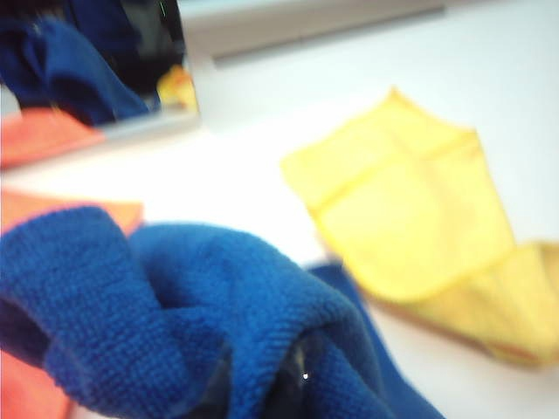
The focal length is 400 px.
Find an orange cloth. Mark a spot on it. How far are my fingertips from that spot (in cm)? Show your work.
Where the fingertips would meet: pixel (248, 369), depth ≈ 9.5 cm
Orange cloth: pixel (39, 133), depth ≈ 30.2 cm
Forward = object depth − fingertip depth = 30.2 − 9.5 = 20.7 cm
Right of the fingertips ≈ -17.8 cm
Down from the fingertips ≈ -9.7 cm
Straight-line distance = √(forward² + right² + down²) = √(20.7² + (-17.8)² + (-9.7)²) = 29.0 cm
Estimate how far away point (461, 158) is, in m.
0.34
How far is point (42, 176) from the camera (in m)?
0.30
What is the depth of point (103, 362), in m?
0.09
